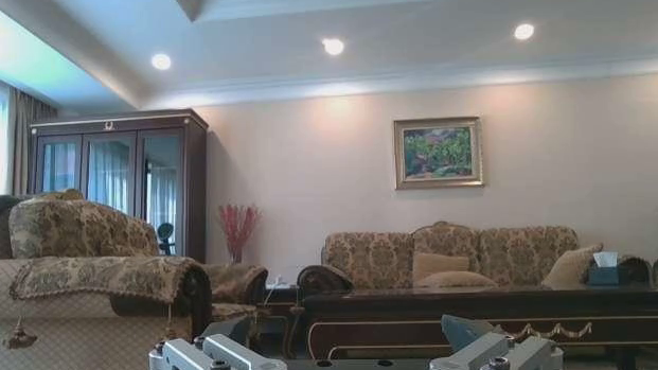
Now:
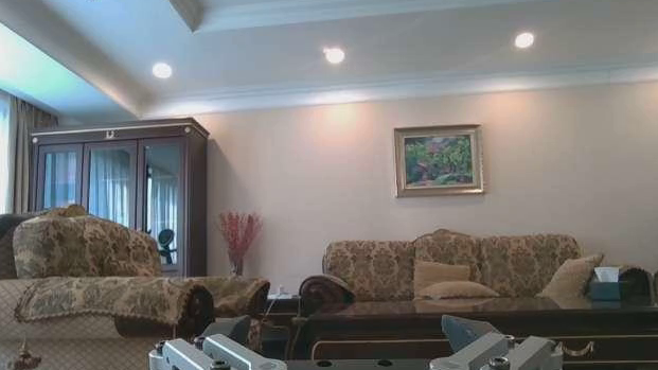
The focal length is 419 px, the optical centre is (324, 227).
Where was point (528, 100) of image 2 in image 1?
[527, 92]
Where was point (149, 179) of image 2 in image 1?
[149, 173]
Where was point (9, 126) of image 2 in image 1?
[8, 117]
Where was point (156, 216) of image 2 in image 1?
[155, 209]
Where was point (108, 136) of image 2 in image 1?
[107, 127]
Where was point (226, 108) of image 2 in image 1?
[225, 101]
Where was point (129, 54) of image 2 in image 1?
[129, 45]
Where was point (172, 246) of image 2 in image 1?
[171, 240]
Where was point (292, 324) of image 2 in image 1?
[291, 314]
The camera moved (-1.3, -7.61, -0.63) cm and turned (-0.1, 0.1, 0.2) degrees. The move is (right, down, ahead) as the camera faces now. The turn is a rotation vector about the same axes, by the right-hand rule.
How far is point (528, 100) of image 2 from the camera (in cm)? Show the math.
In image 1: (527, 92)
Lens distortion: small
Corrected for the turn = (527, 92) rotated by (0.1, -0.1, -0.2) degrees = (526, 91)
Shift in y = 91 - 100 = -9 px, too small to triangulate
Depth by eye ~ 383.4 cm
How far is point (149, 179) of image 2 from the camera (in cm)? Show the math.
In image 1: (149, 173)
Lens distortion: small
Corrected for the turn = (149, 173) rotated by (0.1, -0.1, -0.2) degrees = (148, 173)
Shift in y = 173 - 179 = -6 px, too small to triangulate
Depth by eye ~ 372.5 cm
